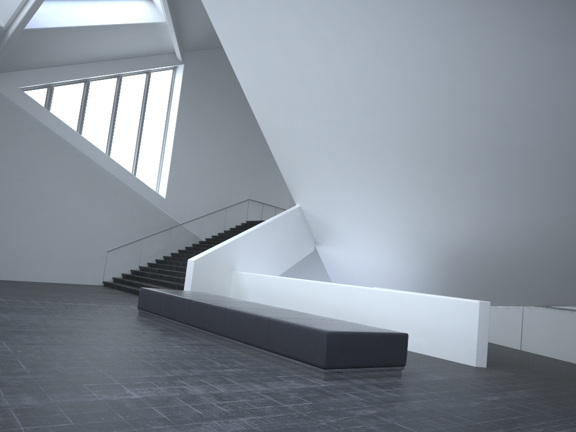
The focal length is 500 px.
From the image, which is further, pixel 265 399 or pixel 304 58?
pixel 304 58

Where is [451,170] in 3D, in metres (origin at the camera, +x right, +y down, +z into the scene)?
(3.46, -0.96, 10.55)

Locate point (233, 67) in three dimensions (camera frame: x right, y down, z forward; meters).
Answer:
(-1.61, -4.36, 14.63)

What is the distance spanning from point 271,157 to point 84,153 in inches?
423

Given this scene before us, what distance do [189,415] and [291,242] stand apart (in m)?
14.1

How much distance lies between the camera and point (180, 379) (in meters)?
5.04

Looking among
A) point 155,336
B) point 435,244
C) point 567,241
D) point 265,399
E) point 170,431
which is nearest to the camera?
point 170,431

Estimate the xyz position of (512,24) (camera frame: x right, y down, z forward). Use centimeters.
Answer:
(326, -278, 723)

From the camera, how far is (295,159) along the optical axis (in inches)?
625

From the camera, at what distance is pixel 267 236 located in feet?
53.9

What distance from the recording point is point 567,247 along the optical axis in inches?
377

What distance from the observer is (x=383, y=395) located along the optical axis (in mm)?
5353

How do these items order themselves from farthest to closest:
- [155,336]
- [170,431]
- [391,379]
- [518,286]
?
1. [518,286]
2. [155,336]
3. [391,379]
4. [170,431]

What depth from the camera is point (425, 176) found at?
11.4 m

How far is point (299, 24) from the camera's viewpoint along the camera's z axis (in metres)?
10.9

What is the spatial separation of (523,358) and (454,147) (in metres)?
4.60

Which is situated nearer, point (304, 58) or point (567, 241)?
point (567, 241)

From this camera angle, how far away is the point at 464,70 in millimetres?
8450

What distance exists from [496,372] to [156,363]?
5.36m

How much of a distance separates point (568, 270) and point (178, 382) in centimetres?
845

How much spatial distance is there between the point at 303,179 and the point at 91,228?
26.1ft

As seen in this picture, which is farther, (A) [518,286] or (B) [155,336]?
(A) [518,286]

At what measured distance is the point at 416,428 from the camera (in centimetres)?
423
